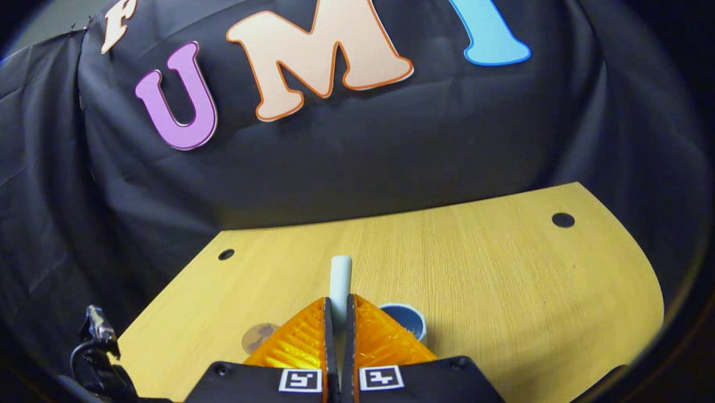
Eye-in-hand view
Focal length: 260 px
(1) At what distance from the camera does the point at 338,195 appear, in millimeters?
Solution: ~618 mm
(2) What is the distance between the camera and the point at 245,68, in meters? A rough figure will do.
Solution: ~0.45 m
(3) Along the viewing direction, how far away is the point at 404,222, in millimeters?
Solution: ~586 mm
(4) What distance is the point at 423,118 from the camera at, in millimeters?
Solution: ~494 mm
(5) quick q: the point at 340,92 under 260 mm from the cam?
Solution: nope
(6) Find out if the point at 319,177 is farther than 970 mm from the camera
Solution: nope
